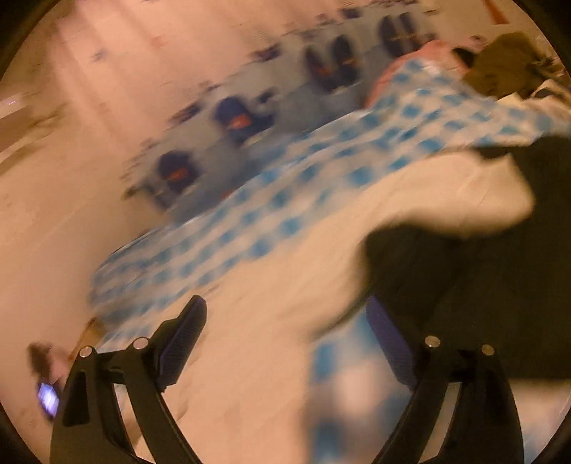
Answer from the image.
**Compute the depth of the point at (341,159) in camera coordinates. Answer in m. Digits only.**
0.51

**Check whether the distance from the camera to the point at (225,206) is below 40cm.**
No.

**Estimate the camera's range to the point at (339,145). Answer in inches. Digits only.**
23

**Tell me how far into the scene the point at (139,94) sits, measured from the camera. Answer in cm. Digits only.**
68

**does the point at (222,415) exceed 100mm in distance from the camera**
Yes.

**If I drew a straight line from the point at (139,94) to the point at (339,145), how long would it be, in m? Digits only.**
0.94

